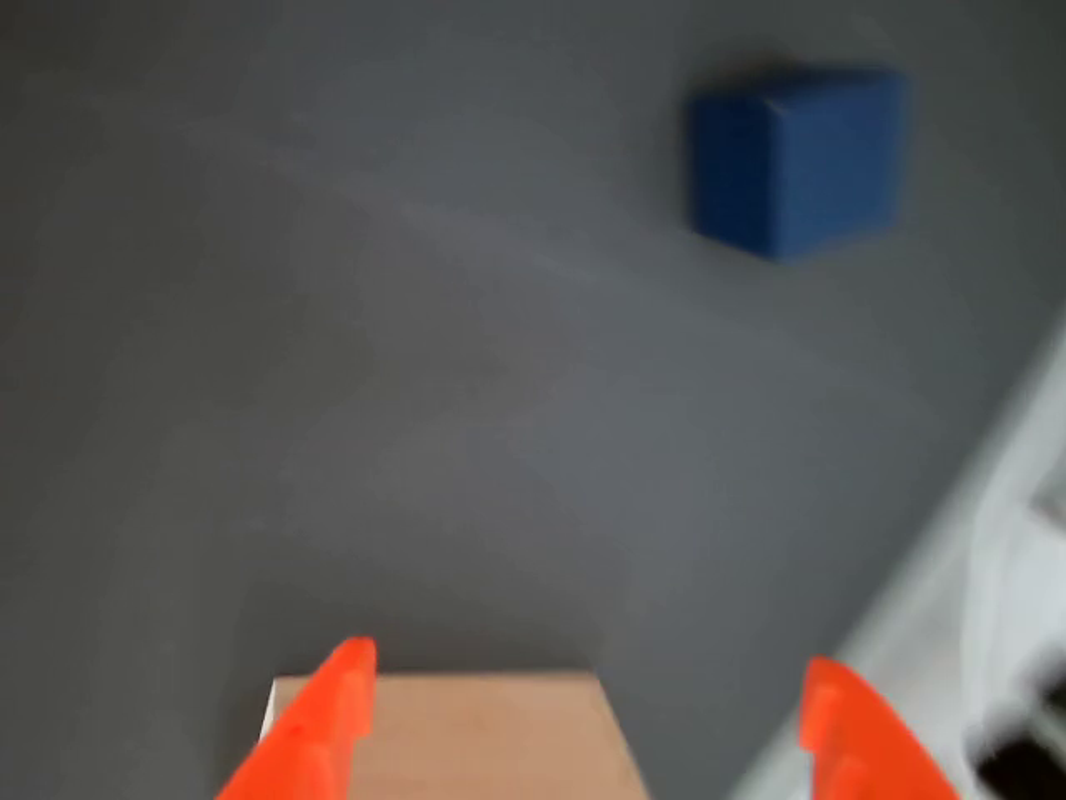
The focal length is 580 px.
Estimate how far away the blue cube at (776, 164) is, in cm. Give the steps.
Actual size: about 7.0 cm
Endpoints: (692, 164), (901, 164)
Size in pixels = 901 - 692 = 209 px
Depth = focal length * actual size / size in pixels = 580 * 7.0 / 209 = 19.4 cm
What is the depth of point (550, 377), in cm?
22.7
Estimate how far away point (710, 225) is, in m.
0.216
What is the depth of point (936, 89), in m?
0.230
